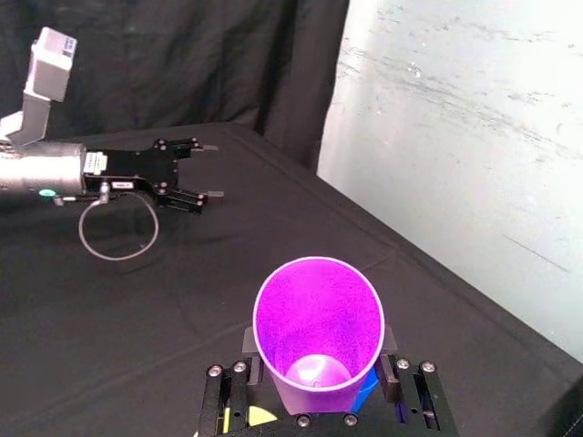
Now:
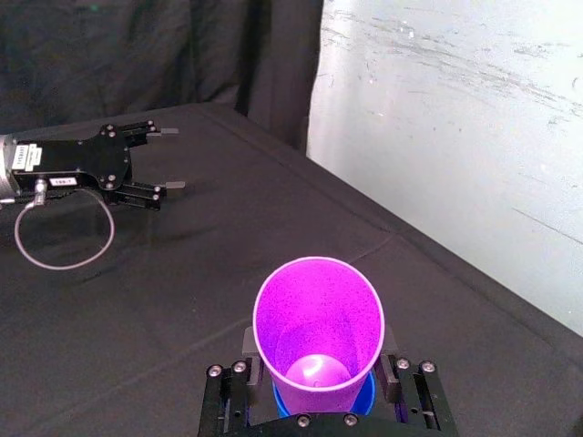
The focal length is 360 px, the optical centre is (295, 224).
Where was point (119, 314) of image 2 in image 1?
[159, 302]
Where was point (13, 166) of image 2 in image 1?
[84, 169]
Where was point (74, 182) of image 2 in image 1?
[131, 186]
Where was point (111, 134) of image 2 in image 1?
[162, 147]
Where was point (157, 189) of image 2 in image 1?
[200, 197]
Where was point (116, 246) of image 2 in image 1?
[152, 245]
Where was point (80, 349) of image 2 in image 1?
[127, 328]
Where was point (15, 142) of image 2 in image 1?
[85, 150]
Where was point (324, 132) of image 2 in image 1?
[333, 155]
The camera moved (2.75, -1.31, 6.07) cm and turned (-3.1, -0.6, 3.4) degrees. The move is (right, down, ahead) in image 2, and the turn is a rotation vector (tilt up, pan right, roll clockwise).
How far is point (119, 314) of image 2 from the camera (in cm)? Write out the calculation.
In image 1: (159, 302)
Lens distortion: small
With the camera's turn undone = (159, 302) rotated by (3.1, 0.6, -3.4) degrees = (169, 289)
Parallax in x = 169 - 119 = 50 px
Pixels from centre = 169 - 295 = -126 px
Depth = (focal length · move right - pixels from centre · move ahead) / parallax = (360 · 2.75 - (-126) · 6.07) / 50 = (990 - (-764.82)) / 50 = 1754.82 / 50 = 35.1 cm
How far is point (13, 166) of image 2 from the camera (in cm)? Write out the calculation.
In image 1: (84, 169)
Lens distortion: small
With the camera's turn undone = (84, 169) rotated by (3.1, 0.6, -3.4) degrees = (84, 162)
Parallax in x = 84 - 13 = 71 px
Pixels from centre = 84 - 295 = -211 px
Depth = (focal length · move right - pixels from centre · move ahead) / parallax = (360 · 2.75 - (-211) · 6.07) / 71 = (990 - (-1280.77)) / 71 = 2270.77 / 71 = 32.0 cm
